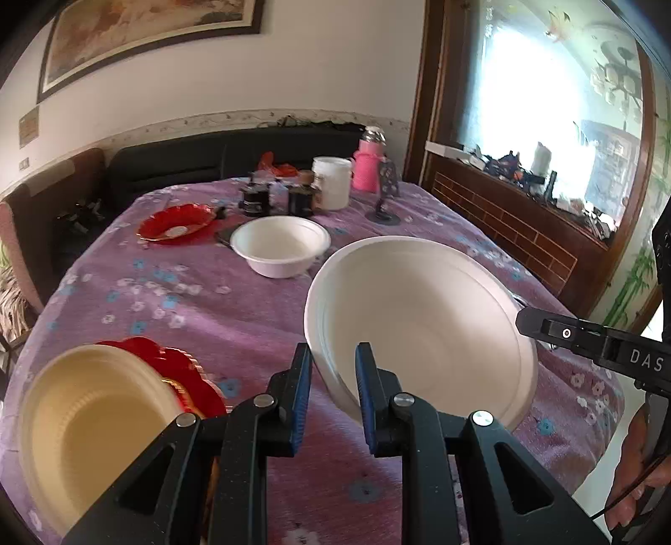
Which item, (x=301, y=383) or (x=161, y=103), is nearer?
(x=301, y=383)

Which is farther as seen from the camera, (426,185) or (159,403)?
(426,185)

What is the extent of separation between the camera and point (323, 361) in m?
0.111

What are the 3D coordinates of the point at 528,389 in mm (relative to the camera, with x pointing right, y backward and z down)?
(114, -109, 67)

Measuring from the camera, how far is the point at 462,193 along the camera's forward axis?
1.203 metres

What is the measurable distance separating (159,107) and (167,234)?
1.549 m

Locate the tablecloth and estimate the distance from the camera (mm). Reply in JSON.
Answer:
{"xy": [201, 302], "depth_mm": 285}

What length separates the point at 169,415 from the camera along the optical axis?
10.2cm

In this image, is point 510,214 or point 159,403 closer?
point 159,403

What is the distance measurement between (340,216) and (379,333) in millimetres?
401

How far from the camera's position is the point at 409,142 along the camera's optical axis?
163.0cm

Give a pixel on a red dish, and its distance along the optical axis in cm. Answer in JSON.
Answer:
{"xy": [176, 222], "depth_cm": 45.5}

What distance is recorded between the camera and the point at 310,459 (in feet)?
0.511

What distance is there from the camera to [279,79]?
1.357 metres

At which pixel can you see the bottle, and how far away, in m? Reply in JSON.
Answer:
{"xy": [366, 170], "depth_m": 0.662}

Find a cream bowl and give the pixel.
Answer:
(87, 424)

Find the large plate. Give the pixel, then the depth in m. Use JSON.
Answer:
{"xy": [424, 332], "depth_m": 0.170}

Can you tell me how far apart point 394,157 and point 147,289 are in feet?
6.662

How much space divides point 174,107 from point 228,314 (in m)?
1.773

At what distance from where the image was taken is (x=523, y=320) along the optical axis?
0.433ft

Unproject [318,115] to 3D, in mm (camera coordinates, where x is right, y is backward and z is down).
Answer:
(-120, -1579, -1109)

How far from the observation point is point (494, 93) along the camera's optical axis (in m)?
1.054
